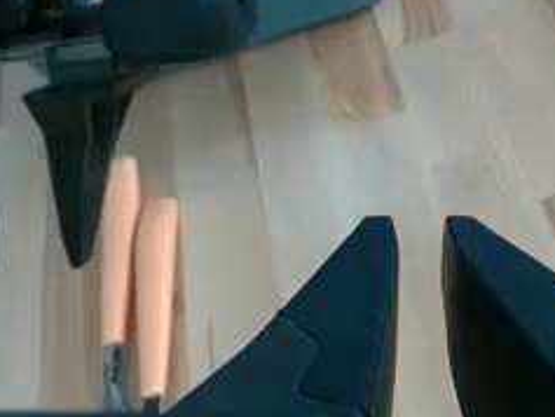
In camera coordinates, the point at <549, 106> has a depth of 37.6cm.
The range from the camera to the point at <43, 195> is 45.3cm.
The point at <415, 66> has a depth from the camera of 42.1cm.
The picture puts the point at <22, 397> at a depth of 37.8cm.
The 3D distance between the point at <350, 169> and the point at <549, 106> comes to 10.8cm.
Along the camera's viewing axis, the point at <350, 169> is 39.4cm out.
The point at <125, 340> is at a depth of 37.2cm.
A straight line from the point at <415, 66> to the point at <129, 125> would be 17.4cm long.
